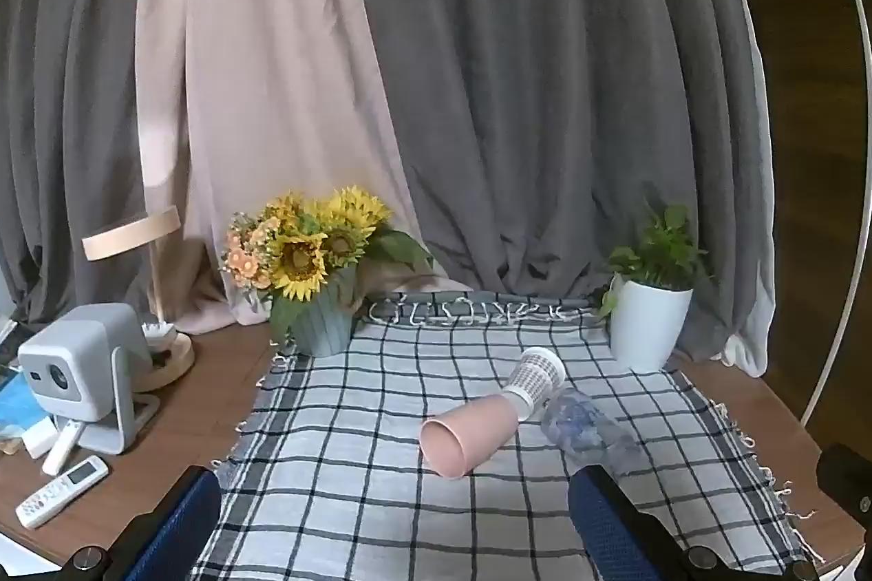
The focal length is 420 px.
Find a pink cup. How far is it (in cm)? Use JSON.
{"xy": [458, 439], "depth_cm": 43.2}
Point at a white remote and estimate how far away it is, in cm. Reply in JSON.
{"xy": [91, 470], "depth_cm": 45.8}
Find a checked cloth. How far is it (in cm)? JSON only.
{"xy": [343, 560], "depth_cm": 37.4}
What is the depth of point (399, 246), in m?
0.703
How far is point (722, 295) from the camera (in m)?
0.566
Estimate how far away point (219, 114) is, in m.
0.617
